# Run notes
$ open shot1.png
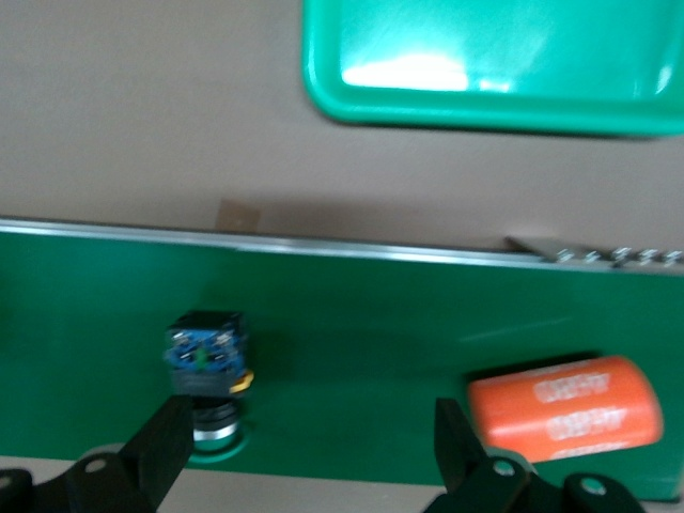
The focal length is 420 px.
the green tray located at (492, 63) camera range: 26.2 centimeters.
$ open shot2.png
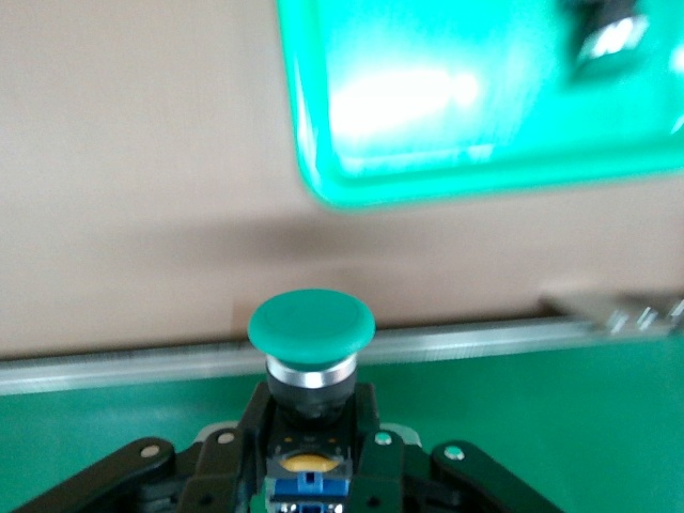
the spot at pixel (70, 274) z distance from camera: 26.9 centimeters.
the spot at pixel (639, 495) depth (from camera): 21.2 centimeters.
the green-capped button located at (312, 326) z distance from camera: 13.3 centimeters.
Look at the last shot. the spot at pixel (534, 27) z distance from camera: 23.7 centimeters.
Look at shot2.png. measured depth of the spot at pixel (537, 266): 26.4 centimeters.
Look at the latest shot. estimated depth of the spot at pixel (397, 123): 24.8 centimeters.
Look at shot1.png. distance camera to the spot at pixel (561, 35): 25.7 centimeters.
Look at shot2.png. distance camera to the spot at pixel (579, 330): 21.1 centimeters.
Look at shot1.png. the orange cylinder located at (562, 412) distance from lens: 21.7 centimeters.
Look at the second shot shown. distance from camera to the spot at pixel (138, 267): 26.8 centimeters.
